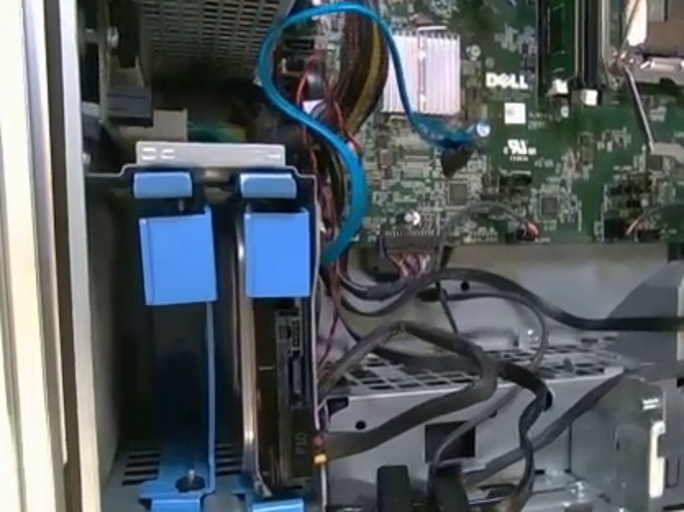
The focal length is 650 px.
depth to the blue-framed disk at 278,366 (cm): 20.9
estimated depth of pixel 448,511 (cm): 13.1
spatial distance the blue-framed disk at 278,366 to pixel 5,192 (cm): 20.3
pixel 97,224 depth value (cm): 19.5
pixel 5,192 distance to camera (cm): 33.2
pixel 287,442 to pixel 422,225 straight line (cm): 17.8
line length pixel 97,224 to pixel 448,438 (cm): 16.7
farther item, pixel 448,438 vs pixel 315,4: pixel 315,4
